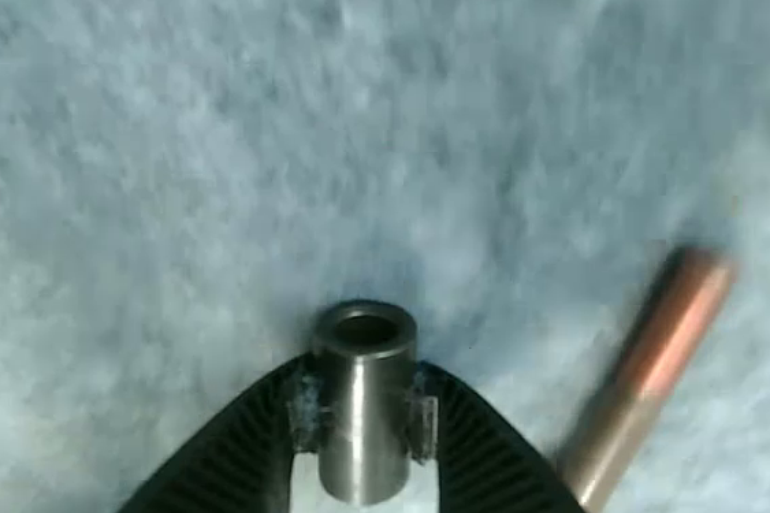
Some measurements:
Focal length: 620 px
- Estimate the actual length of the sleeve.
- 4.1 centimetres
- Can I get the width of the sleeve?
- 1.7 centimetres
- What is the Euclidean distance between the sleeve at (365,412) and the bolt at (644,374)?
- 5.9 centimetres
